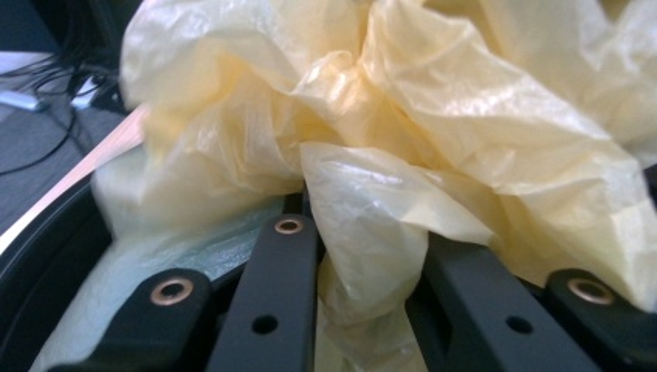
distance camera to the yellow plastic bag at pixel (x=433, y=117): 0.082m
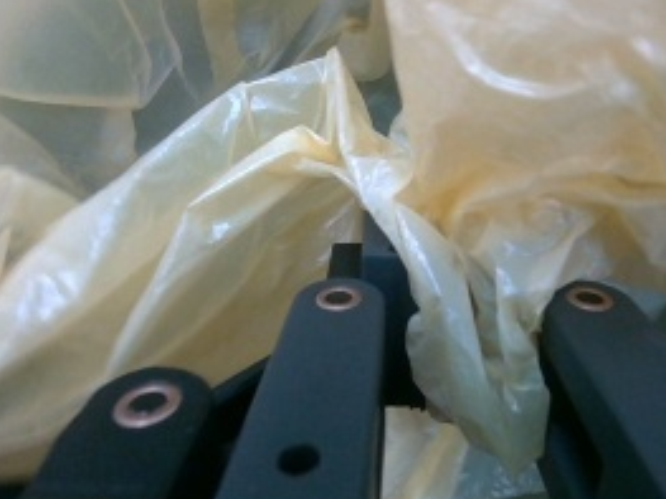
distance camera to point (x=662, y=360): 0.064m
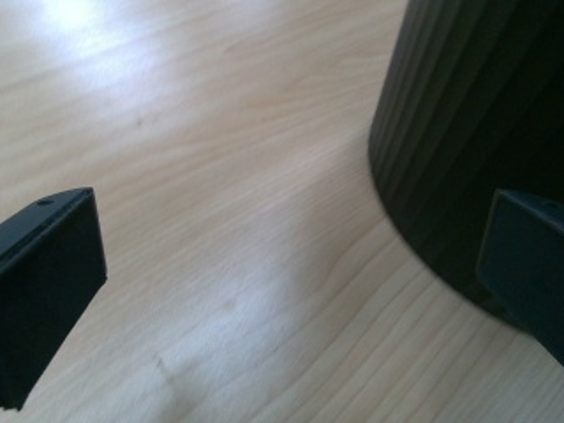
distance camera to point (x=159, y=238): 0.181m
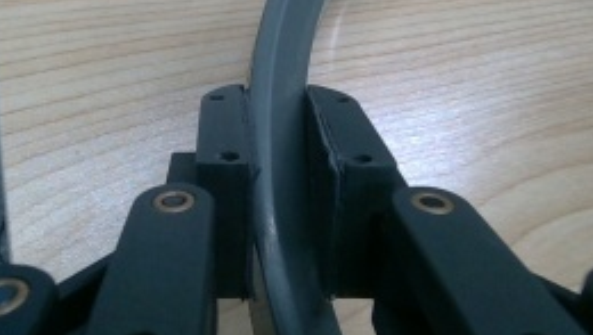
distance camera to point (x=500, y=87): 0.174m
